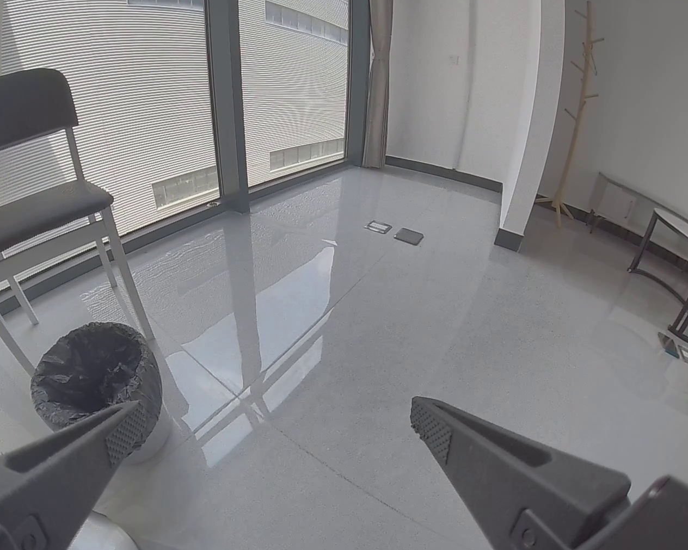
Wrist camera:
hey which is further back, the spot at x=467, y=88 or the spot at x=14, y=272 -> the spot at x=467, y=88
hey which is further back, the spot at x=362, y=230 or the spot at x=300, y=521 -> the spot at x=362, y=230
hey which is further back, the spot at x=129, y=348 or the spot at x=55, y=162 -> the spot at x=55, y=162
